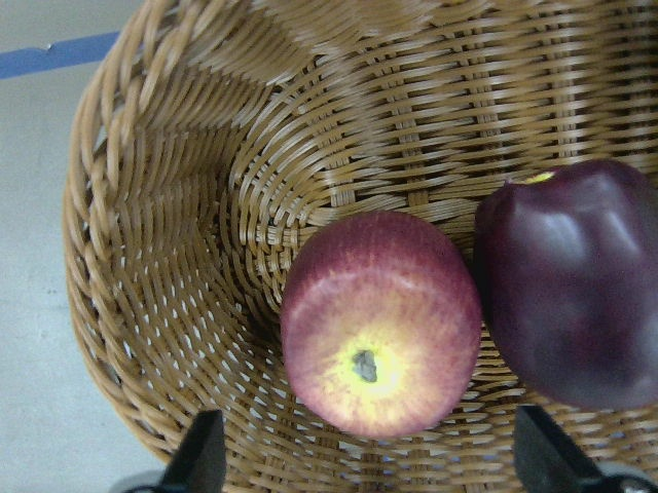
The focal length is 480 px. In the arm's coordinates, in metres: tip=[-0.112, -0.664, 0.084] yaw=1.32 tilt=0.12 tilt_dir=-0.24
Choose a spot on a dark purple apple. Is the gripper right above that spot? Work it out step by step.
Dark purple apple: at (565, 249)
Going straight down, the gripper lands at: (366, 416)
Gap right in the image ~ 0.066 m
Gap up in the image ~ 0.055 m
Image right, in the arm's axes = (cos(yaw), sin(yaw)) = (cos(1.32), sin(1.32)) = (0.248, 0.969)
Image up, in the arm's axes = (-sin(yaw), cos(yaw)) = (-0.969, 0.248)
Move = gap right * image right + gap up * image up = 0.066 * (0.248, 0.969) + 0.055 * (-0.969, 0.248) = (-0.037, 0.078) m
Target = tip + move = (-0.112, -0.664) + (-0.037, 0.078) = (-0.149, -0.586) m
Distance to move = sqrt((-0.037)**2 + 0.078**2) = 0.086 m
Lined up (within 0.02 m)? 0.086 >= 0.02, so no
